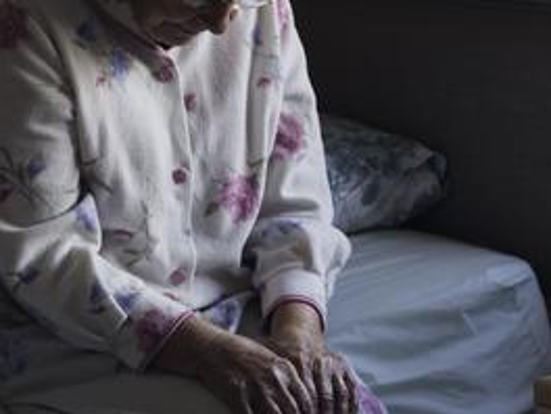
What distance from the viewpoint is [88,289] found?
1.92 m

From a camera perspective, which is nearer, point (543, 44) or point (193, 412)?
point (193, 412)

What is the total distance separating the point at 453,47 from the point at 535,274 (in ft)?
1.15

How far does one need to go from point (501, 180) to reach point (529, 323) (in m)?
0.24

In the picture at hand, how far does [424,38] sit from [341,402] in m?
0.92

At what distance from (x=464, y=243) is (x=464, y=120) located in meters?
0.18

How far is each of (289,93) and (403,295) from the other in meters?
0.33

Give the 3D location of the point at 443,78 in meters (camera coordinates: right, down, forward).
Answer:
(0.24, -0.19, 2.68)

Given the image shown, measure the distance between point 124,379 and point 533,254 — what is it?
86 cm

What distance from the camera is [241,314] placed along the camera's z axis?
6.87 feet

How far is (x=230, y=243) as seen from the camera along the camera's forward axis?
2103 mm

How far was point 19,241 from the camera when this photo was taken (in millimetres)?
1926

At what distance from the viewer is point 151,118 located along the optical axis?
6.67 ft

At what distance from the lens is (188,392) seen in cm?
189

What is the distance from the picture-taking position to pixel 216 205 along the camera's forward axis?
209cm

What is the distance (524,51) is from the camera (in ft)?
8.44

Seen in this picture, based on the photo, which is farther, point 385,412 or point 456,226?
point 456,226

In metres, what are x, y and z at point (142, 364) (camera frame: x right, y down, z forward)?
(-0.14, 0.16, 1.92)

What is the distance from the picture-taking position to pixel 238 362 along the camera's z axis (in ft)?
6.20

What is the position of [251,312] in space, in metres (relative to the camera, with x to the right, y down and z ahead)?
(-0.03, 0.12, 2.11)
